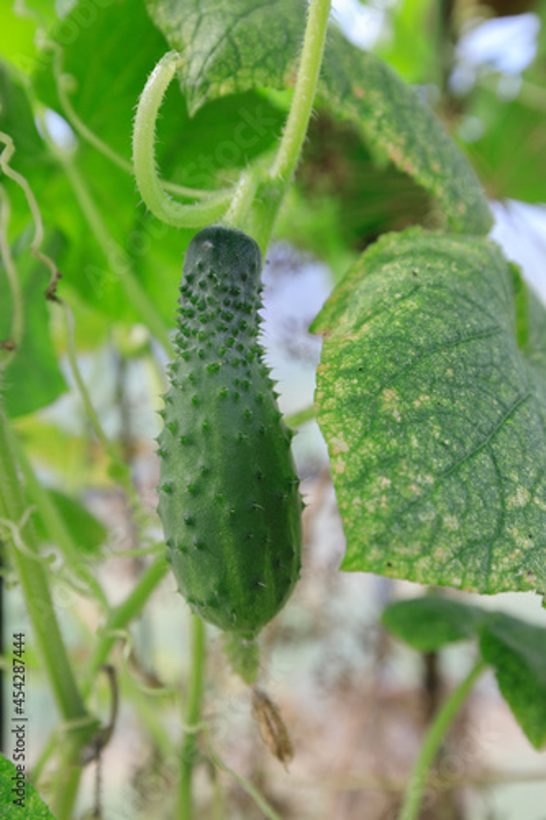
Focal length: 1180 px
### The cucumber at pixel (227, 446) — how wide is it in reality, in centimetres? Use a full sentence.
The physical width of the cucumber at pixel (227, 446) comes out to 2.9 centimeters.

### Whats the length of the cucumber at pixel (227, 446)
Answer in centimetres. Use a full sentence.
Taking its longest dimension, the cucumber at pixel (227, 446) measures about 9.4 centimeters.

